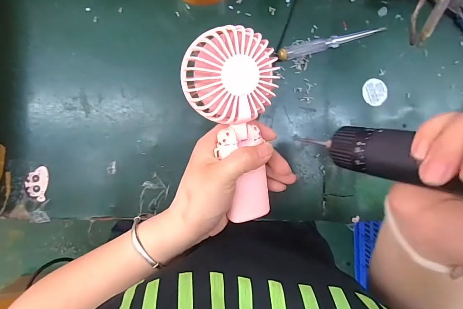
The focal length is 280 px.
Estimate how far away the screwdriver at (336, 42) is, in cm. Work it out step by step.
Edge pixels: (277, 54), (384, 30)
Real span across the line of sight ~ 13.6 cm
Span in the image = sqrt((384 - 277)**2 + (54 - 30)**2) = 110 px
Distance = focal length * real span / span in the image = 280 * 13.6 / 110 = 34.6 cm
